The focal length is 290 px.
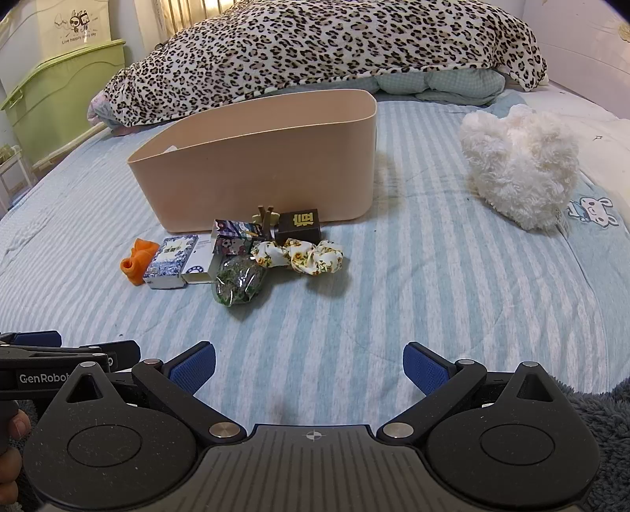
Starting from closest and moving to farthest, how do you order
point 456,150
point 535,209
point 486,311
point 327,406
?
point 327,406
point 486,311
point 535,209
point 456,150

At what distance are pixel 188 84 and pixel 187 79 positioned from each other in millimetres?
19

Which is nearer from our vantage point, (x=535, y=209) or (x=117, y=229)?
(x=535, y=209)

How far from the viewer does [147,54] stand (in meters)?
1.09

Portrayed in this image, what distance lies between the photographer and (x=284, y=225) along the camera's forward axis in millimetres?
281

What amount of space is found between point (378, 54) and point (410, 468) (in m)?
0.82

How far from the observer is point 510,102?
20.92 inches

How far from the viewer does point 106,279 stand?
11.96 inches

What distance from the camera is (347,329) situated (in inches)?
9.09

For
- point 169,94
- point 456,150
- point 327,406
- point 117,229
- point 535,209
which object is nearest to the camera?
point 327,406

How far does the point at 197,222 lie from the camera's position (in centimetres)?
32.7

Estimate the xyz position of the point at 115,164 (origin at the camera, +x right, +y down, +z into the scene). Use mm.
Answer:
(-526, -299, 609)

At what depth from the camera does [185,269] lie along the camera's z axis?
274 millimetres

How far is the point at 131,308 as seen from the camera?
268 mm

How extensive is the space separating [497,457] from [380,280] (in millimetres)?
219

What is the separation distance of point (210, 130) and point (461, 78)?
0.65 m

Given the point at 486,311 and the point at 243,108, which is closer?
the point at 486,311

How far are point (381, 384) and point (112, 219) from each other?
0.47 m

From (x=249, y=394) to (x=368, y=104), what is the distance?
1.161 feet

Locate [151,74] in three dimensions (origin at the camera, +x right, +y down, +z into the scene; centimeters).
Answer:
(-53.9, -67.3, 69.7)

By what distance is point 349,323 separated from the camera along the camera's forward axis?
0.768 feet

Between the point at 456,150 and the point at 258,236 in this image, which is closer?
the point at 258,236

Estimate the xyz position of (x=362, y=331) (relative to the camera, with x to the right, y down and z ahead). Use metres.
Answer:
(0.039, 0.043, 0.228)
